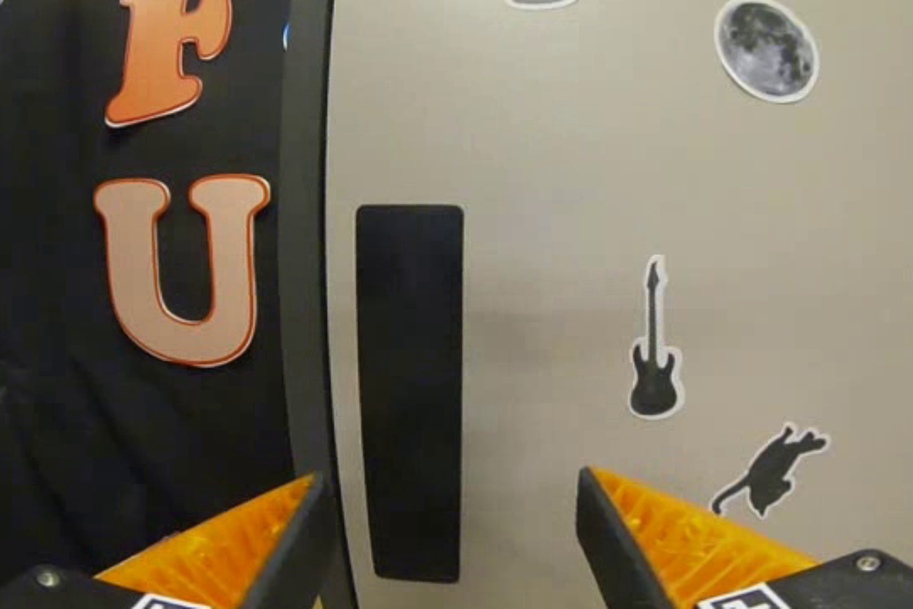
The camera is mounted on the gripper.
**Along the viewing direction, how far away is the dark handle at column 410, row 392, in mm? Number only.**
200

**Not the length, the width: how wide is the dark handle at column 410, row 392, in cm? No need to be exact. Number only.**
4

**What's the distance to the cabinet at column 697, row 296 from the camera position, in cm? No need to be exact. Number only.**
19

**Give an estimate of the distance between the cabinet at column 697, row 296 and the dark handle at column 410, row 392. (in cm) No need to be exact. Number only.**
12

